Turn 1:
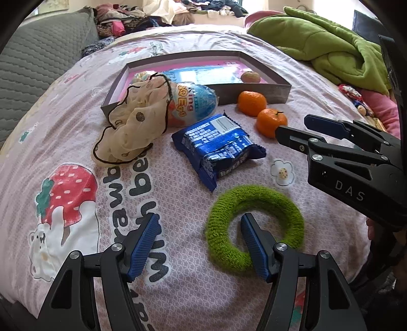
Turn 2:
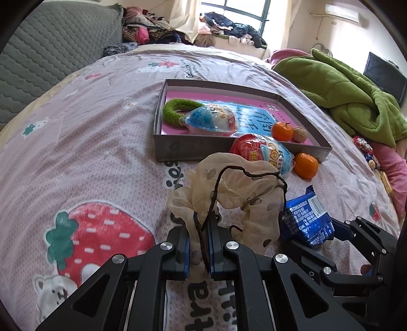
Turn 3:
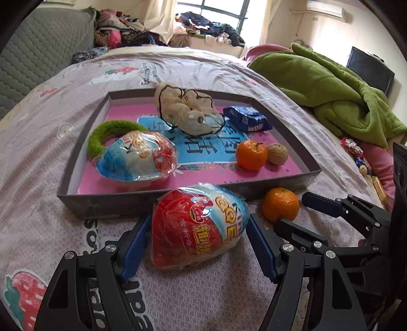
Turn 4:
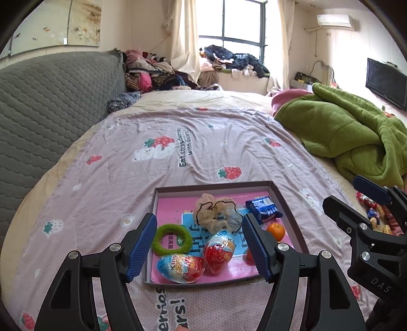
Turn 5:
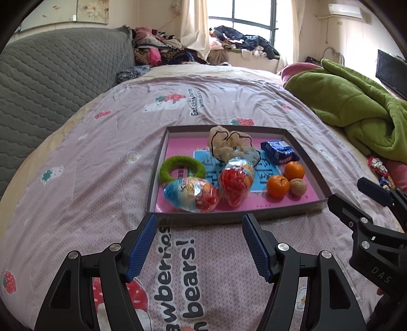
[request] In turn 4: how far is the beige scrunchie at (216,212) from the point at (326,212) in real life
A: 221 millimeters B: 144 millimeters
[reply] A
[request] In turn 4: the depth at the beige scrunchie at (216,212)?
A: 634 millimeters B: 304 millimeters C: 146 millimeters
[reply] B
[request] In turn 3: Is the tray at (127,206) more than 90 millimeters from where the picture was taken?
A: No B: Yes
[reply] B
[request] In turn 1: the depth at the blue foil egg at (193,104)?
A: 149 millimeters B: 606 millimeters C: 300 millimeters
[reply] A
